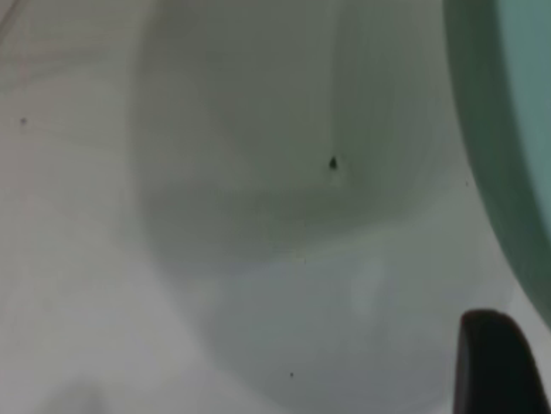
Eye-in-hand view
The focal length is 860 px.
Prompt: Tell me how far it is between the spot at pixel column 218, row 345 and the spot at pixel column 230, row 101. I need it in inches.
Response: 3.5 inches

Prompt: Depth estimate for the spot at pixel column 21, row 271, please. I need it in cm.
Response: 26.2 centimeters

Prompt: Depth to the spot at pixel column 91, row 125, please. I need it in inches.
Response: 11.2 inches

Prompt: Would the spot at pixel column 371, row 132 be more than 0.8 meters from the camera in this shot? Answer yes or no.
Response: no

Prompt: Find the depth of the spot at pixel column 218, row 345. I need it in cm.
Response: 29.3 centimeters

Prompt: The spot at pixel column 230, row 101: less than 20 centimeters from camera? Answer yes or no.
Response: no

